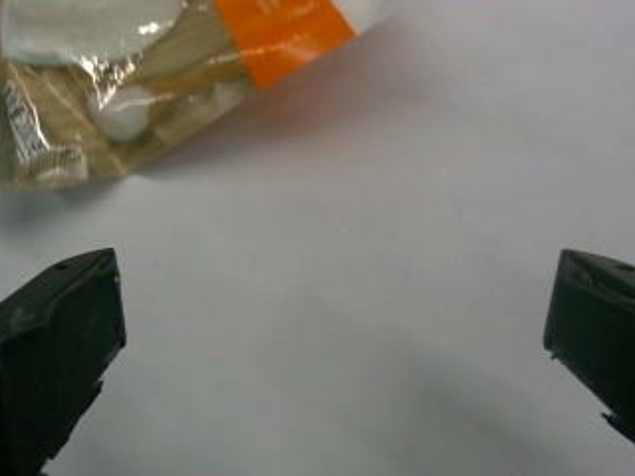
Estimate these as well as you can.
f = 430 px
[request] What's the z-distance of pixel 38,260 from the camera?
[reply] about 154 mm
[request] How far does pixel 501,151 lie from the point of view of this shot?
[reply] about 180 mm
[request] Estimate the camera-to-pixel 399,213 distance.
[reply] about 166 mm
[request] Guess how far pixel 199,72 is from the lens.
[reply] about 155 mm
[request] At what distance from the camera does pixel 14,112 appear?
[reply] about 157 mm
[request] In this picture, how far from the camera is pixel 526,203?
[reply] about 168 mm
